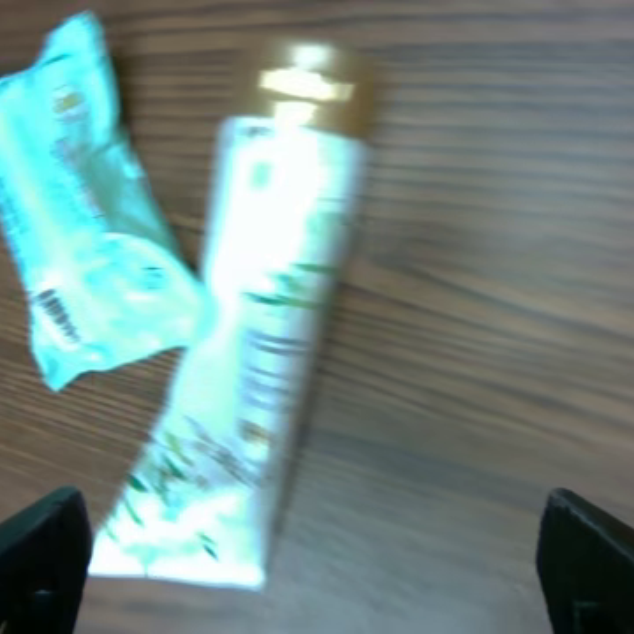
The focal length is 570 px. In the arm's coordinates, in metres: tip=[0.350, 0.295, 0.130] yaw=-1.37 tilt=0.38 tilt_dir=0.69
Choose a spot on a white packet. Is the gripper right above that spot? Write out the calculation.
White packet: at (189, 522)
Going straight down, the gripper lands at: (376, 370)
Gap right in the picture ≈ -0.065 m
Gap up in the picture ≈ -0.052 m
Picture right, in the arm's axes = (cos(yaw), sin(yaw)) = (cos(-1.37), sin(-1.37)) = (0.199, -0.980)
Picture up, in the arm's axes = (-sin(yaw), cos(yaw)) = (0.980, 0.199)
Move = gap right × picture right + gap up × picture up = -0.065 × (0.199, -0.980) + (-0.052) × (0.980, 0.199) = (-0.064, 0.053) m
Goal = tip + move = (0.350, 0.295) + (-0.064, 0.053) = (0.286, 0.348) m
Distance to move = √((-0.064)² + 0.053²) = 0.083 m
Lined up (within 0.02 m)? 0.083 ≥ 0.02, so no
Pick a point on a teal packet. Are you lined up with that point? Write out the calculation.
Teal packet: at (29, 131)
Going straight down, the gripper lands at: (376, 370)
Gap right in the picture ≈ -0.130 m
Gap up in the picture ≈ 0.092 m
Picture right, in the arm's axes = (cos(yaw), sin(yaw)) = (cos(-1.37), sin(-1.37)) = (0.199, -0.980)
Picture up, in the arm's axes = (-sin(yaw), cos(yaw)) = (0.980, 0.199)
Move = gap right × picture right + gap up × picture up = -0.130 × (0.199, -0.980) + 0.092 × (0.980, 0.199) = (0.064, 0.146) m
Goal = tip + move = (0.350, 0.295) + (0.064, 0.146) = (0.414, 0.441) m
Distance to move = √(0.064² + 0.146²) = 0.159 m
Lined up (within 0.02 m)? 0.159 ≥ 0.02, so no
